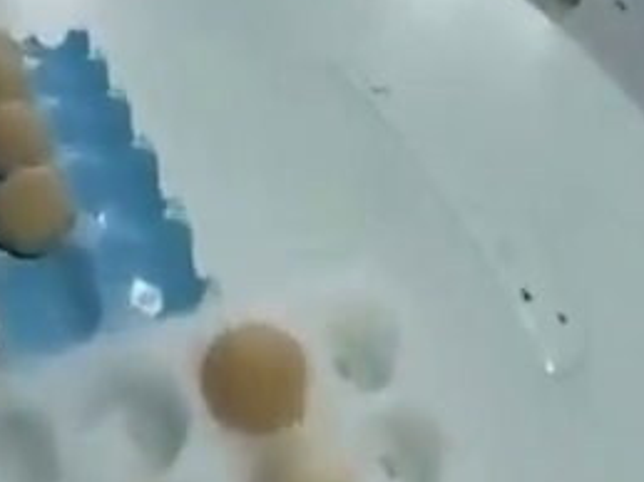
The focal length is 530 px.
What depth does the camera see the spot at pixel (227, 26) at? Looks like 16.6 in.
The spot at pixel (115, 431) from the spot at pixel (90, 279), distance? Around 2.7 in.
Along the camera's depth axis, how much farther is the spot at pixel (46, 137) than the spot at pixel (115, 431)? 2.3 in behind.
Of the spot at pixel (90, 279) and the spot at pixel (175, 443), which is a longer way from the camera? The spot at pixel (90, 279) is more distant.
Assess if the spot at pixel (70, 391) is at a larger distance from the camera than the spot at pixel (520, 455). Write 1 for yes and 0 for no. 0
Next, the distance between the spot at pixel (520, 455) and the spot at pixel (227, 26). Approximately 15.2 in.
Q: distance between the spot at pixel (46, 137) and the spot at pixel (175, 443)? The distance is about 6.2 in.
